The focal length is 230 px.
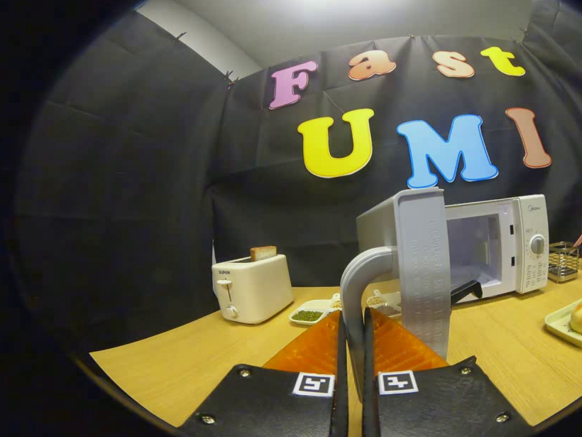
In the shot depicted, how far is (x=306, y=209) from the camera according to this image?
0.848m

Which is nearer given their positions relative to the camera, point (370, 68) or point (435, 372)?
point (435, 372)

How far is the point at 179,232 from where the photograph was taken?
2.831 ft

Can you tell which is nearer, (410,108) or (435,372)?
(435,372)

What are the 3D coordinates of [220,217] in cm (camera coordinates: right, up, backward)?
(-32.4, 0.8, -102.6)

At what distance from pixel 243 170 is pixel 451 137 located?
0.838 meters

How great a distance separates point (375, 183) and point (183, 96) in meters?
0.983

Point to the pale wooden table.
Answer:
(519, 367)

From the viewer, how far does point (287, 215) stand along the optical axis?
34.72 inches

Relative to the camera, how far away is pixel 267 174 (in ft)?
3.059

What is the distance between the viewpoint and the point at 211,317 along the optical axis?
558 mm

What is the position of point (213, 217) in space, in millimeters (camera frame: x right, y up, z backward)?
(-362, 4, -1045)

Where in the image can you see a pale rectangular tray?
[564, 326]

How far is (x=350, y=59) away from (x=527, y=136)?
88.2 centimetres

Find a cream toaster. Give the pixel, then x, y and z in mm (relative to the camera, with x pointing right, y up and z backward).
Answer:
(252, 287), at (-92, -171, -492)

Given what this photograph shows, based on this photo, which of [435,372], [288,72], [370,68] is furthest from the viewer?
[288,72]

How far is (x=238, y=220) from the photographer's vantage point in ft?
3.216

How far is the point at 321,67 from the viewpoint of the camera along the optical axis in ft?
2.975

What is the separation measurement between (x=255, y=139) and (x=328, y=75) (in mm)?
479

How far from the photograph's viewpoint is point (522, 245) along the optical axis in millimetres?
265

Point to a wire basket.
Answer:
(562, 262)
